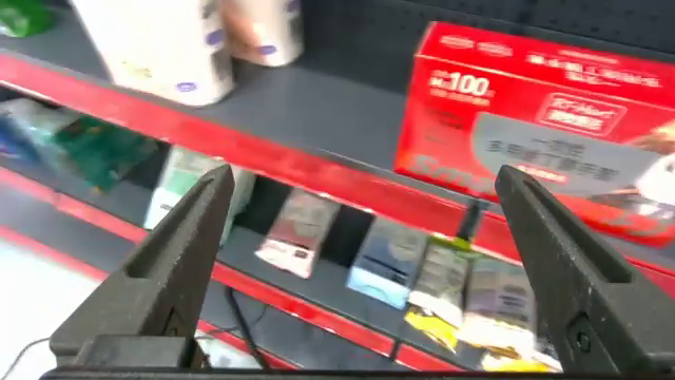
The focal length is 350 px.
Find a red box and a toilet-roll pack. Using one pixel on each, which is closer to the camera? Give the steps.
Red box: pixel (548, 116), depth ≈ 24.9 cm
Toilet-roll pack: pixel (158, 42), depth ≈ 36.1 cm
Depths: 24.9 < 36.1
Closer: red box
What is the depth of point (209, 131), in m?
0.403
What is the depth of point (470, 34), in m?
0.278
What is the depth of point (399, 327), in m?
0.655
